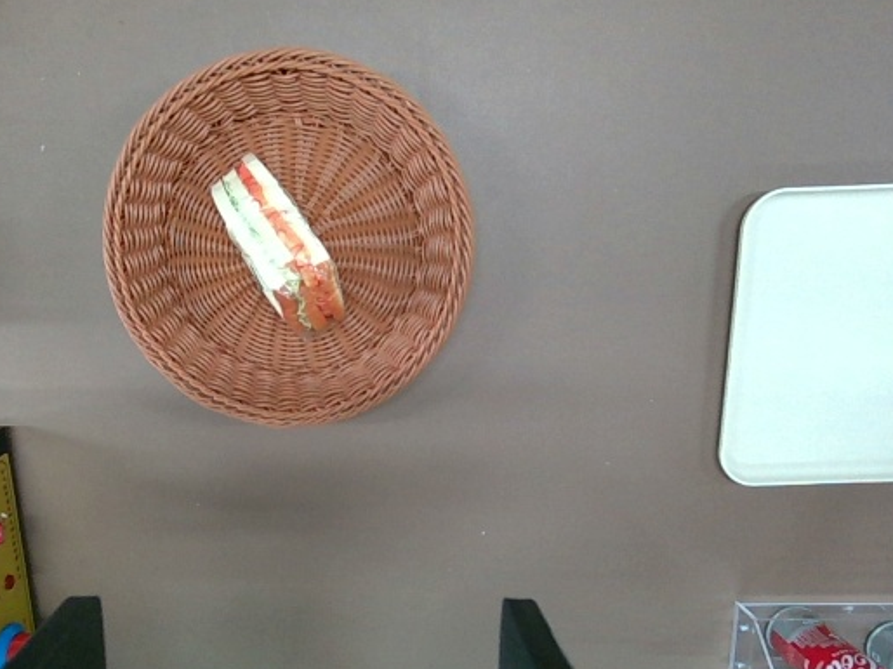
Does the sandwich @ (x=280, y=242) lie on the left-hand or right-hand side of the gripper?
left
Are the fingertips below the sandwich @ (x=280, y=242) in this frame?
yes
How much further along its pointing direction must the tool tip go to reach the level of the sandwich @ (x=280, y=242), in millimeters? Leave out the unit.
341
